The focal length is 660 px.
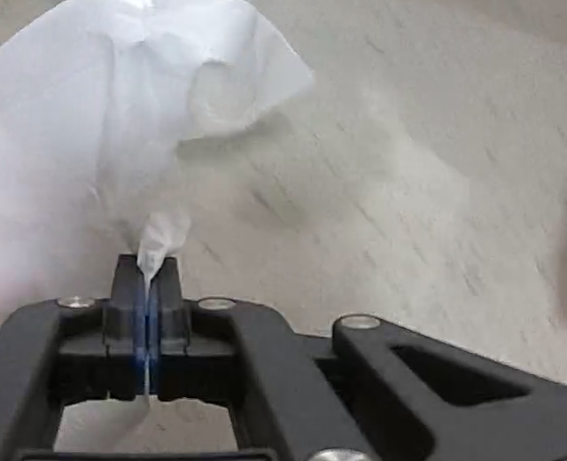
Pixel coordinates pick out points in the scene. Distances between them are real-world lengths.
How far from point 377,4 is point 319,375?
1.097 ft

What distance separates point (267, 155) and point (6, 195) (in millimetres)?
187

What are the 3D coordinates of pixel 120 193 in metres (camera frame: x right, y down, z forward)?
(-0.035, -0.008, 0.140)

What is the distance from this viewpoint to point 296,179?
30.8cm

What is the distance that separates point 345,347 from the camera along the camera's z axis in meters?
0.092

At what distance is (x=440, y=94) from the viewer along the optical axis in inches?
13.24

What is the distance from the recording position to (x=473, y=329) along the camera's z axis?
26.6 cm

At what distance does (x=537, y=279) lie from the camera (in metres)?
0.278

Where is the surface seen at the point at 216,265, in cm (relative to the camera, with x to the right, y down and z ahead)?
(-2.8, 1.5, 28.2)

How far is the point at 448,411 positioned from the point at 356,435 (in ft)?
0.037

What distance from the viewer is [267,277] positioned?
11.02 inches

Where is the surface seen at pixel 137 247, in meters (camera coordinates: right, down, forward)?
(-0.030, 0.004, 0.137)

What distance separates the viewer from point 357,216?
11.69 inches

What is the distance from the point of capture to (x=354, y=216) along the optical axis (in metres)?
0.297

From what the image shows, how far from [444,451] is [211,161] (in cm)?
26.1

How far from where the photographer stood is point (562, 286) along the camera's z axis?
276mm

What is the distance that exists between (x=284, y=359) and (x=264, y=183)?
0.737 ft

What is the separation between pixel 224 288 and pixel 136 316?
0.551 feet
